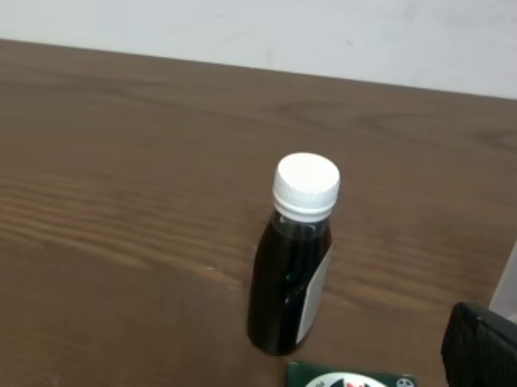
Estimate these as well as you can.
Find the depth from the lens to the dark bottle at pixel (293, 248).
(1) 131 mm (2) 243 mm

2

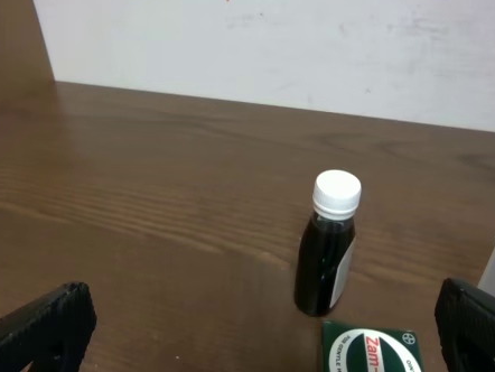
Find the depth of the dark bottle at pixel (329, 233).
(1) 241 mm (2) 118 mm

1

